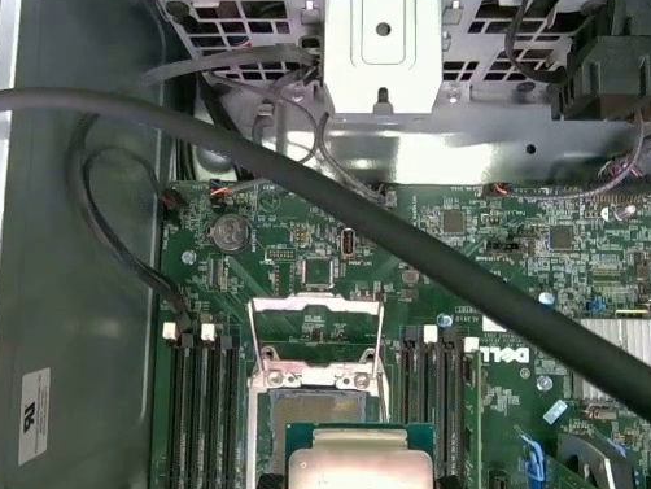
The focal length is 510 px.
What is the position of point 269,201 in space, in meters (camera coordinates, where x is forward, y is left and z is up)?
(0.290, 0.032, 0.024)

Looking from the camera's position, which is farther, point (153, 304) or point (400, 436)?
point (153, 304)

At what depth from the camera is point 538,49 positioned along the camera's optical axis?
0.263 meters

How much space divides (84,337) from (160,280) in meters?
0.039

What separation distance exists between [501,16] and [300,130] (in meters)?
0.126

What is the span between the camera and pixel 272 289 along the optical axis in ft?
0.930

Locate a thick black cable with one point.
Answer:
(484,293)

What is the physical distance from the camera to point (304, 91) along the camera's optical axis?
0.310 meters

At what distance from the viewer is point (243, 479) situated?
0.888 feet

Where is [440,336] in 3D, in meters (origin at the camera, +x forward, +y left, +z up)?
(0.265, -0.059, -0.048)

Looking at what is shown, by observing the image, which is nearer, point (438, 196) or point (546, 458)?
point (546, 458)

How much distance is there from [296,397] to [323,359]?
25 millimetres

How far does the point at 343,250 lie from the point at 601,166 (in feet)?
0.521

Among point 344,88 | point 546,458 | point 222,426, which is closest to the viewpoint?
point 344,88

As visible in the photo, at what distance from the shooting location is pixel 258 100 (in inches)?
12.41

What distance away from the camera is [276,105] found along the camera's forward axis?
312 mm

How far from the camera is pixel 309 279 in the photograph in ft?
0.932

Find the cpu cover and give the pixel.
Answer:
(315,305)

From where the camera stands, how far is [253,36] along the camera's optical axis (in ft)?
0.839
